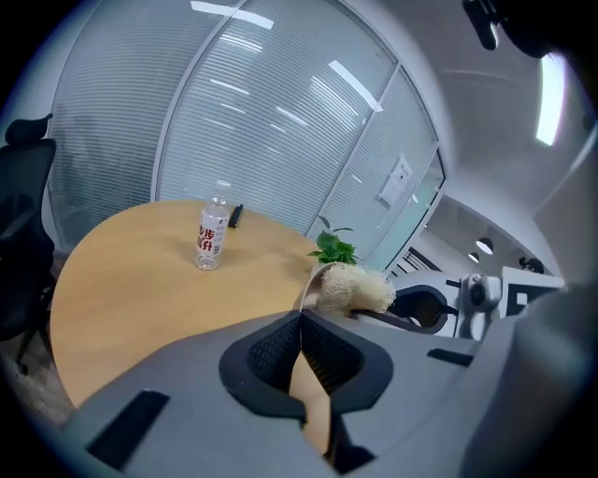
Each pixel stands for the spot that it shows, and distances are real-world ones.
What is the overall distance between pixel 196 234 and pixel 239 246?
0.16 m

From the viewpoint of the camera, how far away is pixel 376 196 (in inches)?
47.38

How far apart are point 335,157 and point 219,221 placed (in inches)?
35.96

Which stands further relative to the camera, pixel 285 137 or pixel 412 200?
pixel 412 200

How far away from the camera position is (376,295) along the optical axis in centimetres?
10.4

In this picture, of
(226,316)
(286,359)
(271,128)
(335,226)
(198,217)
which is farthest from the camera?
(335,226)

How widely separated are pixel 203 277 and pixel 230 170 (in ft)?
2.11

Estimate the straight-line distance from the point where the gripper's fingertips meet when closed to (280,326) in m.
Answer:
0.03

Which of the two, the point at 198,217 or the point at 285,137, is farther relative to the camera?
the point at 285,137

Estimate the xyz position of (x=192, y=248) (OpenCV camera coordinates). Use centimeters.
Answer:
(-31.9, 2.6, 36.8)

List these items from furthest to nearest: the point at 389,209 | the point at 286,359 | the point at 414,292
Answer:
the point at 389,209, the point at 414,292, the point at 286,359

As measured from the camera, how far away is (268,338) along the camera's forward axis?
0.218ft

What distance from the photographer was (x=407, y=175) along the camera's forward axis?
1.21 metres

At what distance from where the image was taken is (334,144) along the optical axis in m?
0.82

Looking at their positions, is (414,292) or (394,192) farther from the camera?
(394,192)

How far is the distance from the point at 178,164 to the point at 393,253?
2698 mm

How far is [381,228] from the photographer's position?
1.50 metres

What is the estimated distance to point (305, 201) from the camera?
0.97m

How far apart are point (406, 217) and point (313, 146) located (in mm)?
1608

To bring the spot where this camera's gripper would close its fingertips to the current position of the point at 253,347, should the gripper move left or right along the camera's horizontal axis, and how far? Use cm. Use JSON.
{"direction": "left", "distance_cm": 2.9}

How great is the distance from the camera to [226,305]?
11.10 inches

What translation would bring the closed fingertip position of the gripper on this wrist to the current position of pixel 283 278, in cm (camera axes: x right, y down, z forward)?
(-5.7, 7.3, 34.0)

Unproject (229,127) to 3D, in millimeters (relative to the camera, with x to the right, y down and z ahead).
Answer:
(-364, -594, 580)

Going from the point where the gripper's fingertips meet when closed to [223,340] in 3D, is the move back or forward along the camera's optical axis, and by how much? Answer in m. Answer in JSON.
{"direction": "back", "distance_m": 0.054}

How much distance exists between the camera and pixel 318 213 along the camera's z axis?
1.07m

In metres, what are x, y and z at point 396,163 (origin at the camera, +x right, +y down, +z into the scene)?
(0.930, -0.727, 1.085)

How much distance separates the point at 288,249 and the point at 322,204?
57.3 cm
